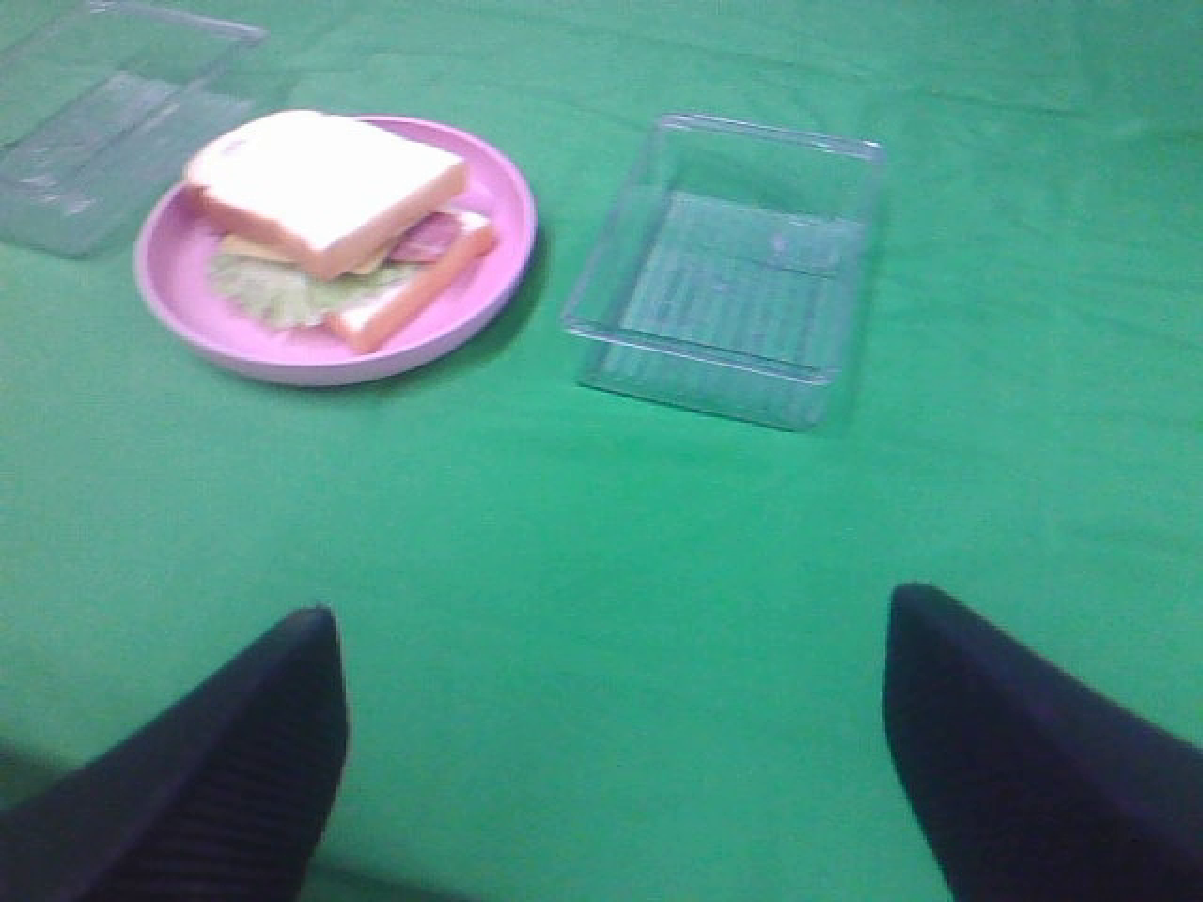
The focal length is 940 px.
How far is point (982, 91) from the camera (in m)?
0.66
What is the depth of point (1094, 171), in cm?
59.7
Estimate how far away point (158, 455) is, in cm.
44.2
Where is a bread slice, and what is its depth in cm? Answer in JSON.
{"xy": [314, 186], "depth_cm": 49.2}
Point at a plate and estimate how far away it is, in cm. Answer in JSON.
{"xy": [177, 243], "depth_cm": 51.1}
